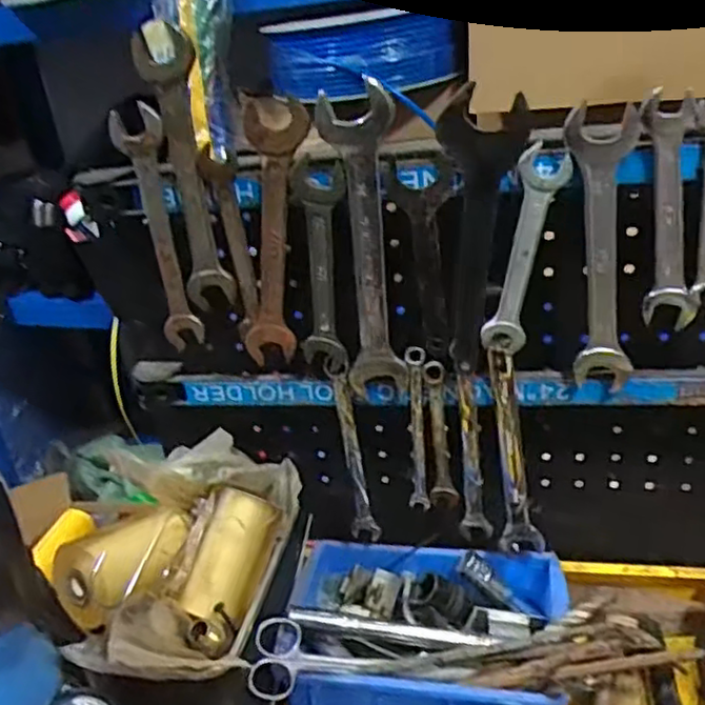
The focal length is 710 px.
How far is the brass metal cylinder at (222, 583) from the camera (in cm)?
47.2
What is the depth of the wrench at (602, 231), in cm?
42.1
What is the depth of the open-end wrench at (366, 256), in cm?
44.8
